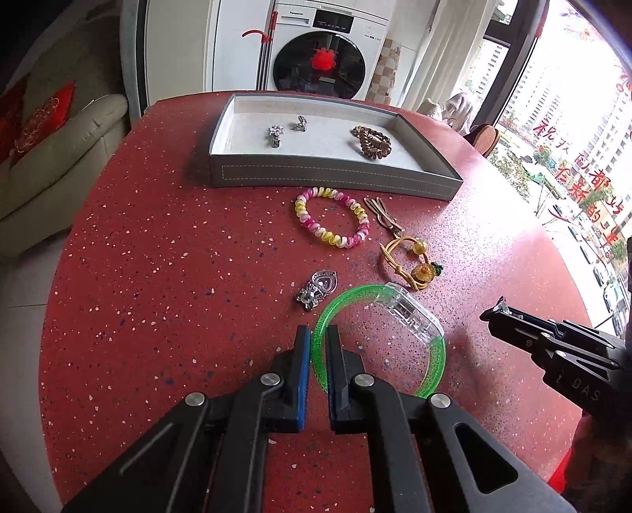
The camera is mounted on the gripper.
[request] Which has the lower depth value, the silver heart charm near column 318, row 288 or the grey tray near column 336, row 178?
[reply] The silver heart charm, it seems.
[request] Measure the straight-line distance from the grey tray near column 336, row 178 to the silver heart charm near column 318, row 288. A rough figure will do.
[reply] I'd say 12 cm.
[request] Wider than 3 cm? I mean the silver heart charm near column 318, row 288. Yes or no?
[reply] No.
